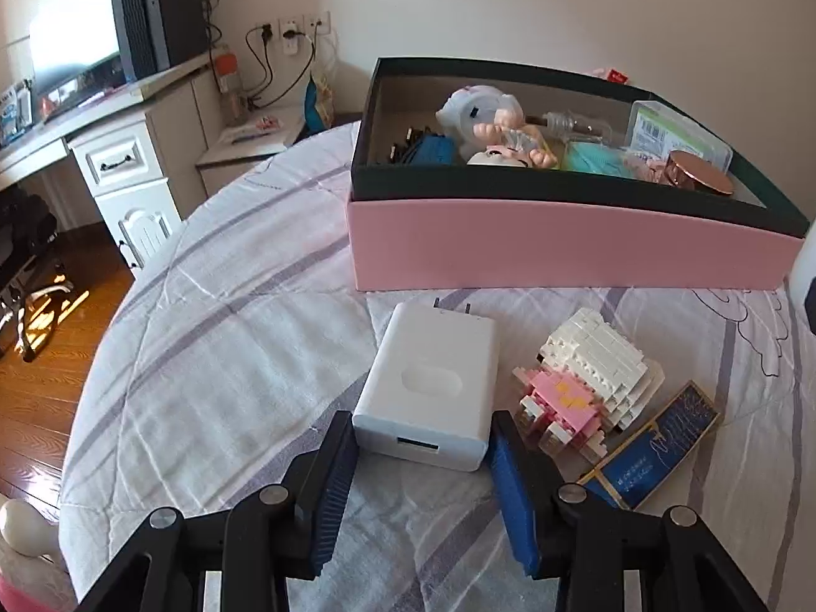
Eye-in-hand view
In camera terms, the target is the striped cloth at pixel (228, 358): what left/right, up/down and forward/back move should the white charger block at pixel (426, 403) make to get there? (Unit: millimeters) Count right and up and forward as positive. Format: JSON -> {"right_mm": -77, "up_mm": 9, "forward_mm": 30}
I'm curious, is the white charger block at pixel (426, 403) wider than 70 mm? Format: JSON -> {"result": false}
